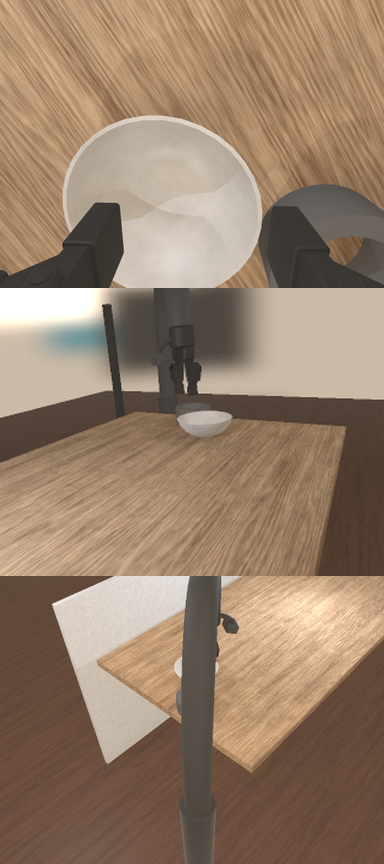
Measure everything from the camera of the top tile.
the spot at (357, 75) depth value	0.175 m
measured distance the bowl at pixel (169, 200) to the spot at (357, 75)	0.182 m
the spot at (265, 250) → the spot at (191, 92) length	0.142 m
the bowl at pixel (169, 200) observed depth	0.211 m
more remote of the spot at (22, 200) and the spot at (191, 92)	The spot at (22, 200)
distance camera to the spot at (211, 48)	0.179 m
